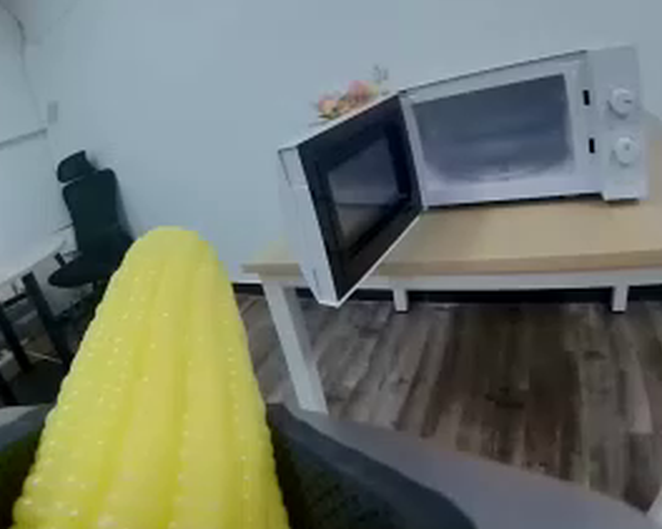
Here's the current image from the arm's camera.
**Question:** camera-to-spot at (450, 314) minus camera-to-spot at (372, 394)? Report lengths in cm. A rough figure will do.
**Answer:** around 33 cm

**Question:** camera-to-spot at (1, 164) minus camera-to-microwave near (507, 134)? Report lengths in cm. A rough figure will do.
**Answer:** around 84 cm

**Question:** camera-to-spot at (442, 382) minus camera-to-spot at (430, 96)? Report lengths in cm. A rough figure will do.
**Answer:** around 73 cm

**Question:** camera-to-spot at (28, 144) minus camera-to-spot at (297, 26)? Report lengths in cm. A rough figure will do.
**Answer:** around 51 cm

**Question:** Distance of the spot at (28, 144) relative to the microwave near (507, 134)? Report lengths in cm. A rough figure will do.
**Answer:** around 270 cm

